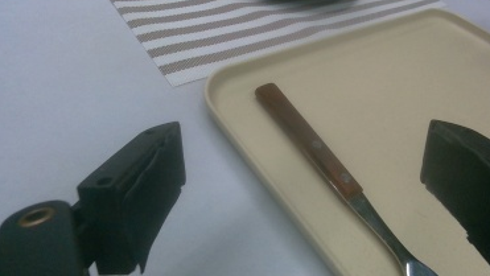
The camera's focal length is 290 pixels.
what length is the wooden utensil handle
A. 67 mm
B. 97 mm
B
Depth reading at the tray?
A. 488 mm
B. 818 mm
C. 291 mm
C
